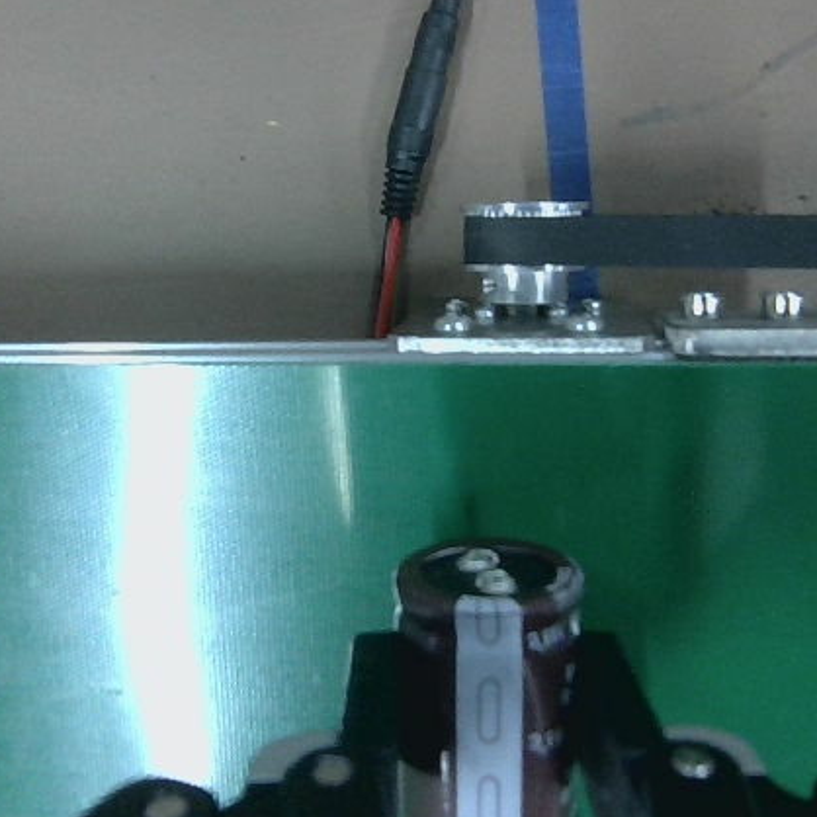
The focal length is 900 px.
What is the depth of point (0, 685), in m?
0.189
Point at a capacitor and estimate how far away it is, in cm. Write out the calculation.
Pixel: (487, 606)
Opposite edges: (399, 681), (571, 681)
Size in the image = 571 - 399 = 172 px
Real size: about 2.6 cm
Depth = focal length * real size / size in the image = 900 * 2.6 / 172 = 13.6 cm
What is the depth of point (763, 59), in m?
0.219
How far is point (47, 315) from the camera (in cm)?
24.8
